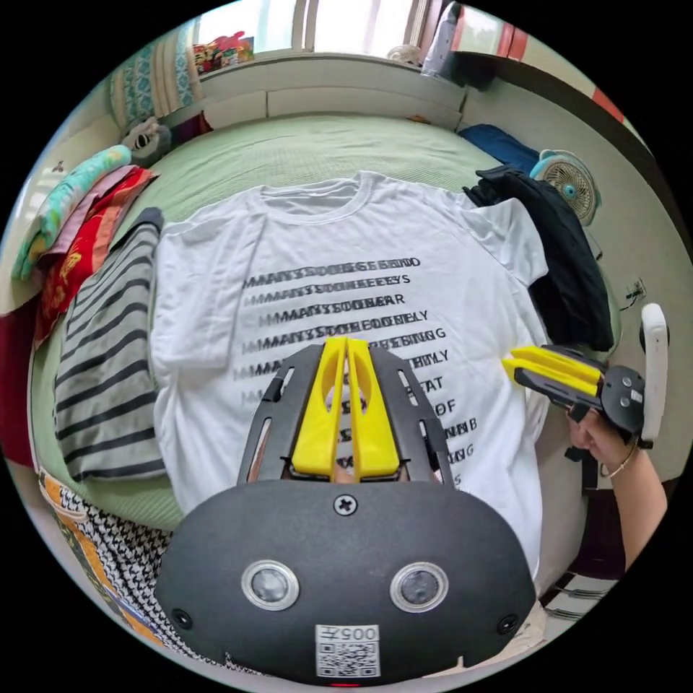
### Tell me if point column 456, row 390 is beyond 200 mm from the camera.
yes

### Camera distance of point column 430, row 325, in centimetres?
approx. 27.2 cm

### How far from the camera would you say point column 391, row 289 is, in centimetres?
approx. 28.5 cm

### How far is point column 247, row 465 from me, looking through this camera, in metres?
approx. 0.061 m

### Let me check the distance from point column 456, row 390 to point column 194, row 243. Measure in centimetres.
approx. 48.2 cm

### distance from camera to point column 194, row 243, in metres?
approx. 0.268 m

